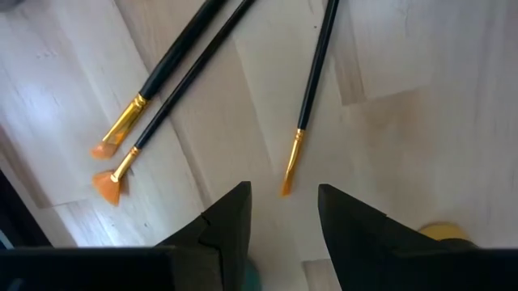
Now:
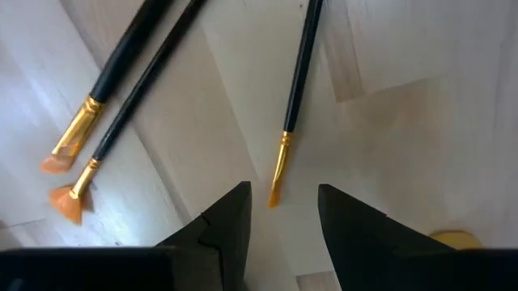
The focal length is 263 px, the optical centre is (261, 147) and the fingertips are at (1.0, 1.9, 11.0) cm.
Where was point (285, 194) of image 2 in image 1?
[296, 184]
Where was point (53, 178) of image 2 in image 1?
[99, 163]
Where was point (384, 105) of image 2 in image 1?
[383, 109]
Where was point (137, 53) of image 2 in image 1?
[180, 61]
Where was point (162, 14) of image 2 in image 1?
[202, 31]
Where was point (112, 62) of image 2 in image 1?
[159, 67]
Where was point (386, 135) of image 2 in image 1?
[384, 135]
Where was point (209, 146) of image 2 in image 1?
[232, 141]
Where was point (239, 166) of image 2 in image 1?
[257, 159]
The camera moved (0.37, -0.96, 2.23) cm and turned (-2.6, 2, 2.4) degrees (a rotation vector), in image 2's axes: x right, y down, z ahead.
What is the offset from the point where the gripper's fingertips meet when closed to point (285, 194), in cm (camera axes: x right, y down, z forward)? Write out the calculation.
Match in image 1: (296, 184)
Lens distortion: small
With the camera's turn undone = (296, 184) rotated by (2.6, -2, -2.4) degrees = (288, 170)
Disparity in y = 170 - 194 = -24 px
Pixels from centre = 170 - 147 = 23 px
Depth = (focal length * move down - pixels from centre * move ahead) / disparity = (263 * (-0.96) - 23 * 2.23) / (-24) = (-252.48 - 51.29) / (-24) = -303.77 / (-24) = 12.7 cm
Right of the camera = (x - centre x) * depth / focal length = (285 - 261) * 12.7 / 263 = 1.2 cm
Down from the camera = (y - centre y) * depth / focal length = (194 - 147) * 12.7 / 263 = 2.3 cm
Offset = (right, down, depth) - fingertips = (1.2, 2.3, 12.7) - (1.0, 1.9, 11.0) = (0.2, 0.4, 1.7) cm
Would the fingertips close on that exact spot? maybe
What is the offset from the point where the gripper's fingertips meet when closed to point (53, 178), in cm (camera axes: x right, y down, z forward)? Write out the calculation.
Match in image 1: (99, 163)
Lens distortion: small
With the camera's turn undone = (99, 163) rotated by (2.6, -2, -2.4) degrees = (87, 158)
Disparity in x = 87 - 53 = 34 px
Pixels from centre = 87 - 261 = -174 px
Depth = (focal length * move right - pixels from centre * move ahead) / disparity = (263 * 0.37 - (-174) * 2.23) / 34 = (97.31 - (-388.02)) / 34 = 485.33 / 34 = 14.3 cm
Right of the camera = (x - centre x) * depth / focal length = (53 - 261) * 14.3 / 263 = -11.3 cm
Down from the camera = (y - centre y) * depth / focal length = (178 - 147) * 14.3 / 263 = 1.7 cm
Offset = (right, down, depth) - fingertips = (-11.3, 1.7, 14.3) - (1.0, 1.9, 11.0) = (-12.3, -0.2, 3.3) cm
Would the fingertips close on that exact spot? no
